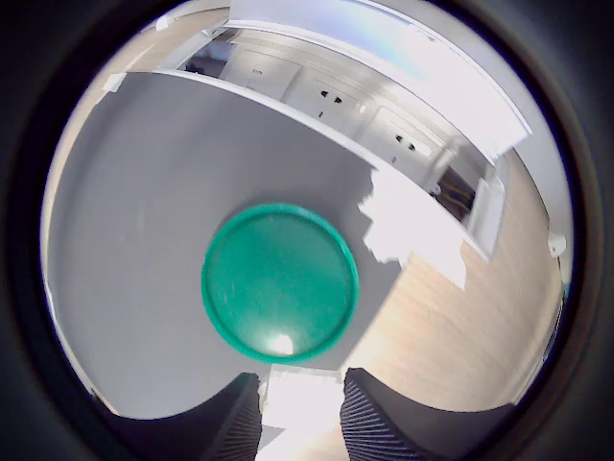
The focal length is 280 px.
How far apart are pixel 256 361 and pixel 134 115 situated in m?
0.209

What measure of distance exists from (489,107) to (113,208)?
0.302 meters

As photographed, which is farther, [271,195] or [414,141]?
[414,141]

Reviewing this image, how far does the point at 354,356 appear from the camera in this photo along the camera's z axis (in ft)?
0.482

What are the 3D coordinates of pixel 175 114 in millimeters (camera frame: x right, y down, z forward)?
(-96, -88, 146)

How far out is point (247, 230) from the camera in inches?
5.65

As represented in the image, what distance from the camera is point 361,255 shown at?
15.0 cm

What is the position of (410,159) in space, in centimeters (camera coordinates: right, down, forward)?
(10.7, -8.3, 26.0)

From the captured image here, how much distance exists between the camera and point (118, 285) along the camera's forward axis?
5.33 inches

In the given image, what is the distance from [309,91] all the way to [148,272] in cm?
23.2

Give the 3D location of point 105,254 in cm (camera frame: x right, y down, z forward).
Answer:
(-15.3, 1.3, 13.5)

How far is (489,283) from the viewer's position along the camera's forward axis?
15.9cm

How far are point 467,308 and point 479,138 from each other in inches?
5.73

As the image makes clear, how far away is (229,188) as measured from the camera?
14.6cm

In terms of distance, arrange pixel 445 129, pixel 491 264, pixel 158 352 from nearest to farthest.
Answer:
pixel 158 352 < pixel 491 264 < pixel 445 129

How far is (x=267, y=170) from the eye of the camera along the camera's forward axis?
0.149m

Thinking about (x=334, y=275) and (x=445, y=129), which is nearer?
(x=334, y=275)

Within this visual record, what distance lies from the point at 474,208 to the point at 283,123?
0.153 meters

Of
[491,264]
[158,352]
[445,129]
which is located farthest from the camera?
[445,129]

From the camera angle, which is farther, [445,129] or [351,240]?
[445,129]

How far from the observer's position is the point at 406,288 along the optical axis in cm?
15.2

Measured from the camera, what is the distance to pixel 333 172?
0.152 metres

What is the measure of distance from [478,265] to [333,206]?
0.384ft
